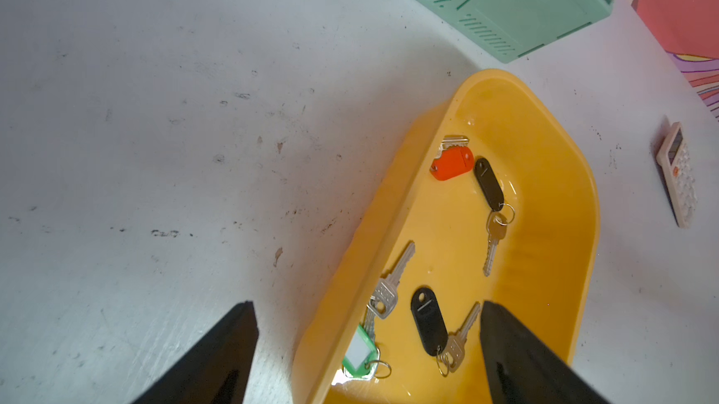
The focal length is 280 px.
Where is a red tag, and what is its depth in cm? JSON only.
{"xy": [457, 161], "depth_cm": 23.1}
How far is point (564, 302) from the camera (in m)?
0.204
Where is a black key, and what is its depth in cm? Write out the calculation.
Location: (426, 312)
Opposite edges: (418, 288), (439, 352)
Size in pixels = √((439 − 418)² + (352 − 288)²) = 67 px
Actual size ≈ 5.0 cm
Depth = focal length × actual size / size in pixels = 280 × 5.0 / 67 = 20.9 cm
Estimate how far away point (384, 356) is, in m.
0.191
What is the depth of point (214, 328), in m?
0.081
